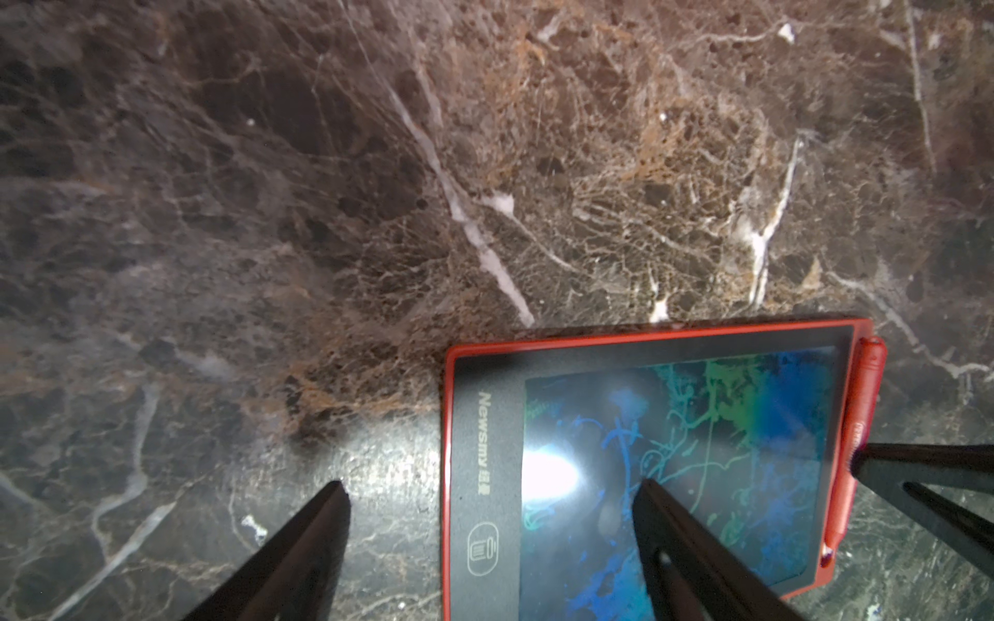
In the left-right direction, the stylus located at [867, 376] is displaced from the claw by 7.3 inches to the right.
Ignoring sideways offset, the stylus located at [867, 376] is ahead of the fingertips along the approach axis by 2.9 inches.
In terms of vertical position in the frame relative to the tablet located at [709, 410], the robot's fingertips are further down.
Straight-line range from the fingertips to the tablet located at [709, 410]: 4.4 inches.
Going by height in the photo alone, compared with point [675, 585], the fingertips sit higher.
